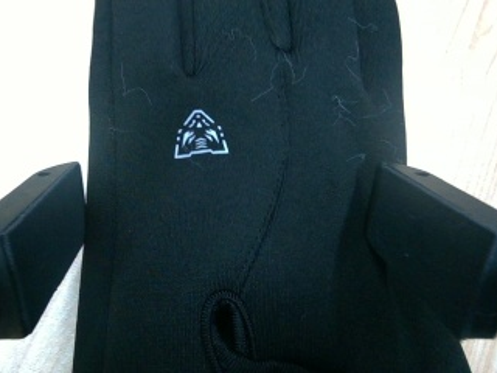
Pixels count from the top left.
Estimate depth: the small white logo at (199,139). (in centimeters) Depth: 9.8 centimeters.
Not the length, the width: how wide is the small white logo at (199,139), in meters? Around 0.013 meters, I'd say.
